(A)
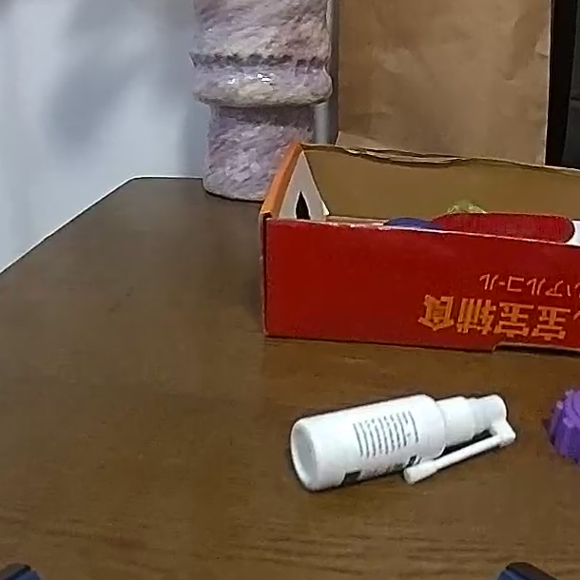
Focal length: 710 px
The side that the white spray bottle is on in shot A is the right.
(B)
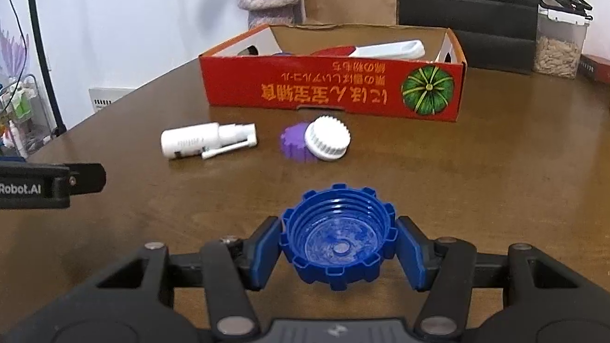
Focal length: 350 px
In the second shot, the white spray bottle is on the left.
